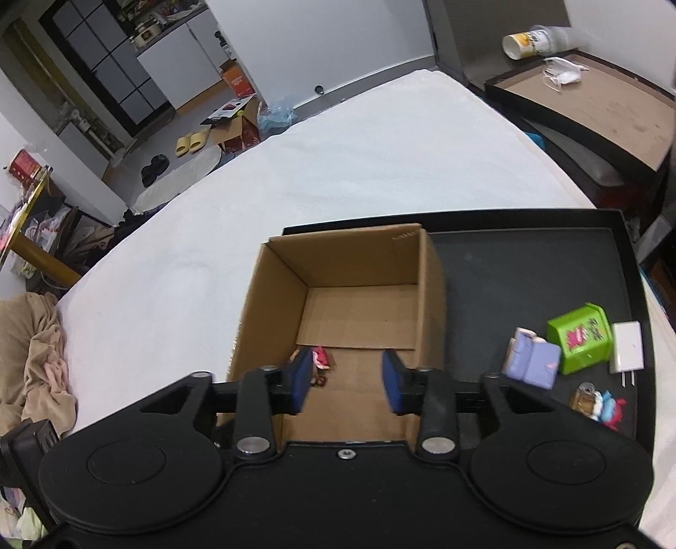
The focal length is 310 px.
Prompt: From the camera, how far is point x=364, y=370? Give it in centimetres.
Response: Somewhere near 27.8 centimetres.

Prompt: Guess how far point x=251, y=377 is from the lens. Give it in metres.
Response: I'd say 0.090 metres.

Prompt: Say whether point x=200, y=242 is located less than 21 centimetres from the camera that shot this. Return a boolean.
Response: False

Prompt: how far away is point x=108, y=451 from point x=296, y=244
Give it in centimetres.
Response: It comes to 23.5 centimetres.

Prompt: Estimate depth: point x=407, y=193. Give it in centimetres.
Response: 37.1 centimetres from the camera.

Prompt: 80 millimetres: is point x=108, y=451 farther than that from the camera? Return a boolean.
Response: False

